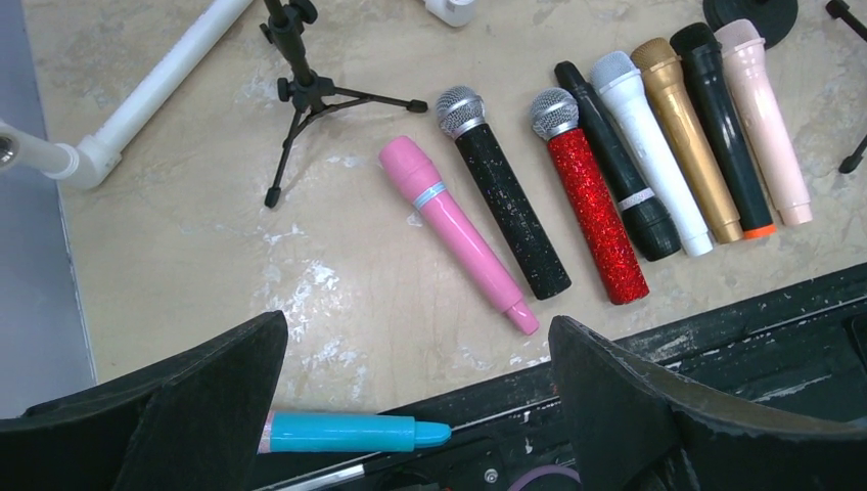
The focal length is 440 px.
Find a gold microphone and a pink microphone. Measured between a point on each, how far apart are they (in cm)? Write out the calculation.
Gold microphone: pixel (654, 58), depth ≈ 46.6 cm
Pink microphone: pixel (407, 166), depth ≈ 43.0 cm
Offset across the image ≈ 28.8 cm
Depth offset = 46.6 - 43.0 = 3.6 cm
Distance = √(offset across the image² + depth offset²) = √(28.8² + 3.6²) = 29.0 cm
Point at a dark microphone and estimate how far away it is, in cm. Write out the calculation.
Location: (464, 127)
Edge pixels: (449, 89), (550, 296)
Size in pixels = √((550 - 449)² + (296 - 89)²) = 230 px
Actual size ≈ 22.9 cm
Depth = focal length · actual size / size in pixels = 440 · 22.9 / 230 = 43.8 cm
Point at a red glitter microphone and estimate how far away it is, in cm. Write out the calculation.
Location: (555, 106)
Edge pixels: (545, 90), (627, 302)
Size in pixels = √((627 - 545)² + (302 - 90)²) = 227 px
Actual size ≈ 23.1 cm
Depth = focal length · actual size / size in pixels = 440 · 23.1 / 227 = 44.8 cm
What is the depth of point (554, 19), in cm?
50.6
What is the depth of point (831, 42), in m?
0.532
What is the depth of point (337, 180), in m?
0.464
